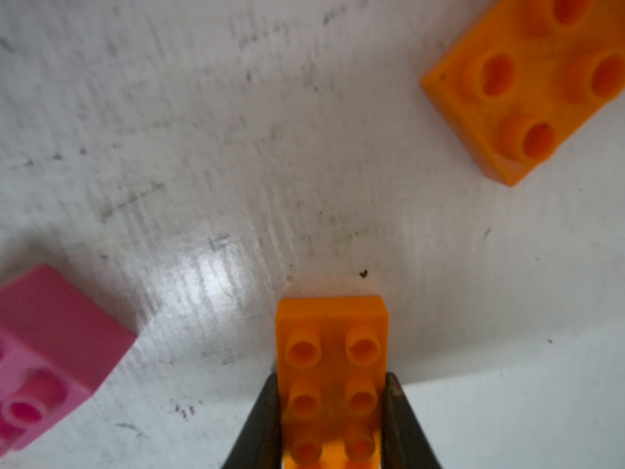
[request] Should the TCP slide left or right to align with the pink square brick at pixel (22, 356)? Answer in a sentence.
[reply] To grasp the pink square brick at pixel (22, 356), the jaws have to slide left.
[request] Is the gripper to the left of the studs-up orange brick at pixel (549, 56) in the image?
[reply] Yes.
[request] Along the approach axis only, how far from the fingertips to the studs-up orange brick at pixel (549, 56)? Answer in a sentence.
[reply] The axial distance from the jaws to the studs-up orange brick at pixel (549, 56) is 1.0 cm.
